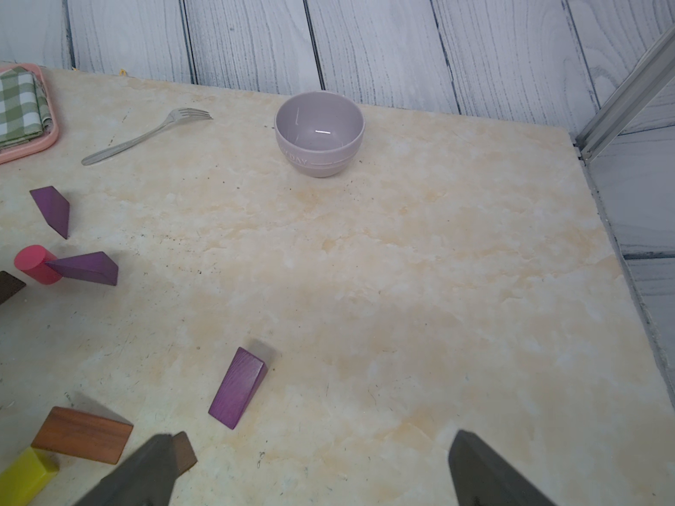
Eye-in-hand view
Operator: To make space for a caption beside the lone purple wedge, away from the pink cylinder seen at <35, 264>, should the image be padded on the left or right edge?
[A] right
[B] left
Robot: A
Operator: Suppose the image is rotated 180 degrees. Which of the pink cylinder seen at <35, 264> or the lone purple wedge would end up nearer the top edge?
[A] the lone purple wedge
[B] the pink cylinder
Robot: A
Operator: Which direction, left or right, in the image should the lone purple wedge be carried to place it onto the pink cylinder seen at <35, 264>?
[A] right
[B] left
Robot: B
